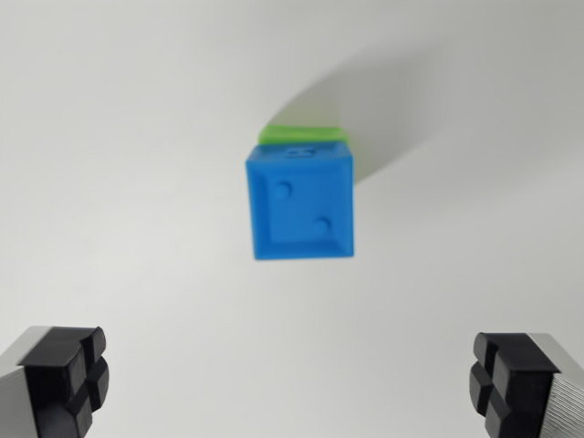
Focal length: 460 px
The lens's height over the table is 33.2cm.
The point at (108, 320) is 0.0cm above the table.
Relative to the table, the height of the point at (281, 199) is 10.3cm.
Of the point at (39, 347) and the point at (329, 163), the point at (39, 347) is higher.
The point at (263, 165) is 10.5cm above the table.
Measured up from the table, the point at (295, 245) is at 10.3cm.
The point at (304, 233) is 10.3cm above the table.
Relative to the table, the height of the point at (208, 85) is 0.0cm.
